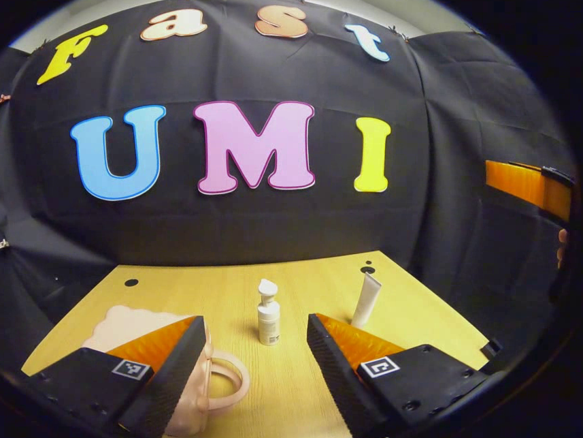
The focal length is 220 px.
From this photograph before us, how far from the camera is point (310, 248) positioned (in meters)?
0.795

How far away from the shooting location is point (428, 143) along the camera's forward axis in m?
0.774

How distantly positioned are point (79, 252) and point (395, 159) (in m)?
1.311

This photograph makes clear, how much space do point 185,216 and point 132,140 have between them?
12.92 inches

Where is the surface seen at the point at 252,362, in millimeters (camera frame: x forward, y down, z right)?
(364, 343, -67)

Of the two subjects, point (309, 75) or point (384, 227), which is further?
point (384, 227)

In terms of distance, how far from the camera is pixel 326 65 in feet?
1.927

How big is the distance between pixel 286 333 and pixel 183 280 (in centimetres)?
40.7

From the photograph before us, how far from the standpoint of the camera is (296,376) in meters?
0.331

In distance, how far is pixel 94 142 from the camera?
0.436m

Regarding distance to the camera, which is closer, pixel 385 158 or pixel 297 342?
pixel 297 342

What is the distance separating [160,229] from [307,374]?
0.639 m

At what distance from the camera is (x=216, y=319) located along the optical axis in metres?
0.495

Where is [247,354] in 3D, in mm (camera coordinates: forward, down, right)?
(387, 335, -83)

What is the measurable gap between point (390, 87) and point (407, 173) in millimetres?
408

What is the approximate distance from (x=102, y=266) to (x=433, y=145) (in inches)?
59.21

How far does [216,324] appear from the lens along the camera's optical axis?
0.475 m

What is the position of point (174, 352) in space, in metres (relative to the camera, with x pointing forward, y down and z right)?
(0.079, 0.077, -0.055)

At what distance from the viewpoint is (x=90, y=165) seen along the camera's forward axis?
1.501 feet

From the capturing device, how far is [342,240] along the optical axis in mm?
819
